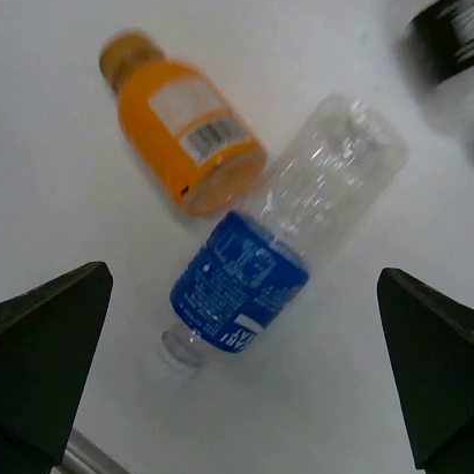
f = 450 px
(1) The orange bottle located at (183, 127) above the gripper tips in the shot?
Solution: Yes
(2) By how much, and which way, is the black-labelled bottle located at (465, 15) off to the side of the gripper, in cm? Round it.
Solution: Right 12 cm
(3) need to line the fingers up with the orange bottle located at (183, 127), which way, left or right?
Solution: Left
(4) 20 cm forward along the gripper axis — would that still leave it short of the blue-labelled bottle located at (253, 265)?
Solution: No
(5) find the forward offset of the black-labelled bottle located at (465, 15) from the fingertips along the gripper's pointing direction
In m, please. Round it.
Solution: 0.17 m
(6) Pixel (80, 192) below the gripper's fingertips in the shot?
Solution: No
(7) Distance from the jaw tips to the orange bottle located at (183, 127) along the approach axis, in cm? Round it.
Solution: 12 cm
